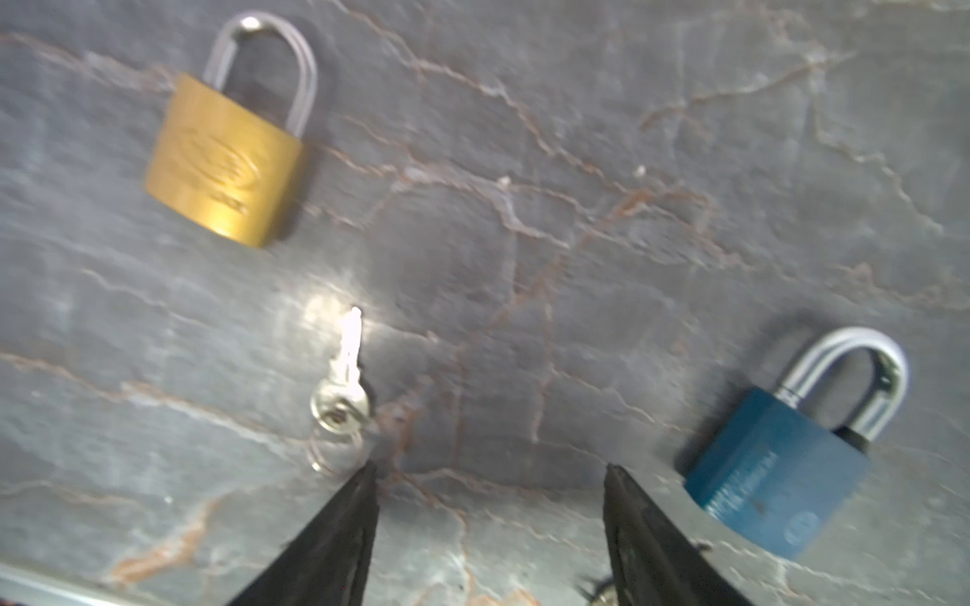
Input: Scanning the photo from its right edge to its left, does the centre come before or after the blue padlock at (779, 470)?
Output: After.
Input: When swapping the steel-shackled brass padlock at (224, 167) and the blue padlock at (779, 470), which object travels toward the left of the frame: the blue padlock at (779, 470) or the steel-shackled brass padlock at (224, 167)?
Output: The blue padlock.
Input: Which half of a mirrored copy of this photo contains the steel-shackled brass padlock at (224, 167), right or left?
Output: Right.
